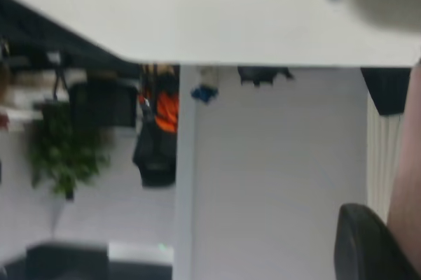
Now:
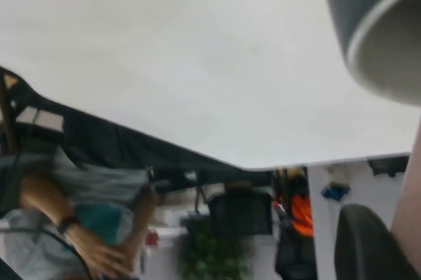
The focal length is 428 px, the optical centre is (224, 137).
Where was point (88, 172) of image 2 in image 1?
out of view
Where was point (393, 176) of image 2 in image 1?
[257, 85]
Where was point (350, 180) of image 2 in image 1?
[219, 84]
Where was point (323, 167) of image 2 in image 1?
[197, 68]
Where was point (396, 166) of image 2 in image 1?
[261, 76]
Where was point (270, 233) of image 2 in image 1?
[133, 125]
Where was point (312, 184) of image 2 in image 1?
[182, 83]
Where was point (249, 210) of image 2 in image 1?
[113, 101]
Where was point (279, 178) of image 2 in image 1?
[147, 73]
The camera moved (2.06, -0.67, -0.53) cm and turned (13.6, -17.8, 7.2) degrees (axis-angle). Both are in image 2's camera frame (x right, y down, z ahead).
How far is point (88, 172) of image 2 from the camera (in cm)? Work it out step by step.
Match in image 1: out of view, so can't triangulate
Depth by eye ≈ 141.3 cm
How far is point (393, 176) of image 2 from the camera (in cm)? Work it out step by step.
Match in image 1: (257, 85)
Lens distortion: small
With the camera's turn undone = (257, 85) rotated by (-13.6, 17.8, -7.2) degrees = (398, 175)
Parallax in x = 398 - 393 = 5 px, too small to triangulate
Depth by eye ≈ 135.0 cm
